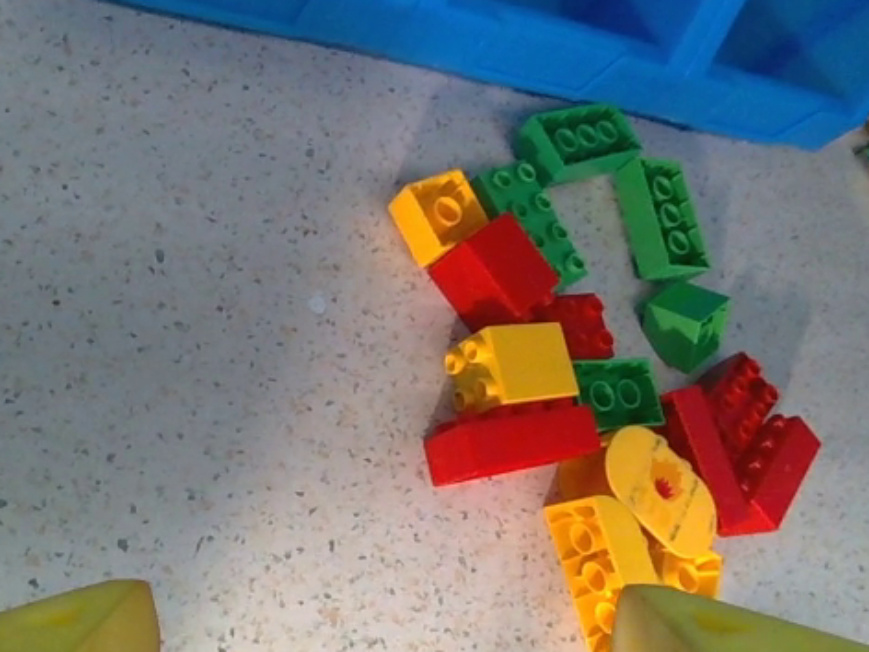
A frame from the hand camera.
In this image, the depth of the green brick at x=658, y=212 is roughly 37 cm.
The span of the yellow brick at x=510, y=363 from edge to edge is 3 cm.
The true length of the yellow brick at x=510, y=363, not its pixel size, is 5 cm.
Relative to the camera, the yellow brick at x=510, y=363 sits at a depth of 28 cm.
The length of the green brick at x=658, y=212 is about 7 cm.
